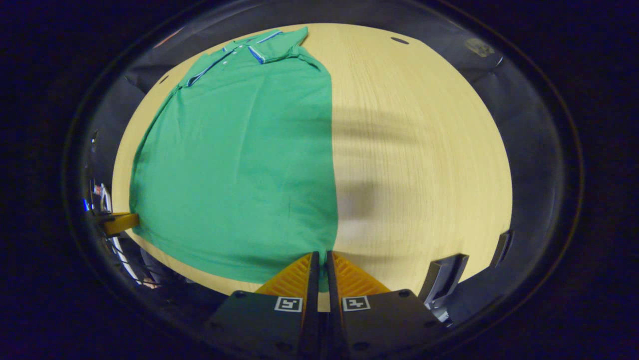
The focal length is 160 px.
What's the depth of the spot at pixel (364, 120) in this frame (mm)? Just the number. 158
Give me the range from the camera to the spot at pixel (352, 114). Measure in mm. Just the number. 160
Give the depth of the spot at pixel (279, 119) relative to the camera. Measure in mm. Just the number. 161
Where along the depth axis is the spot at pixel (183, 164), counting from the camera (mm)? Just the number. 155
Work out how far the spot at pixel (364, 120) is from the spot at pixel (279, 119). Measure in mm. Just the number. 94
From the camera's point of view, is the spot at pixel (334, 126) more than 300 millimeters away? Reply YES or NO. NO.
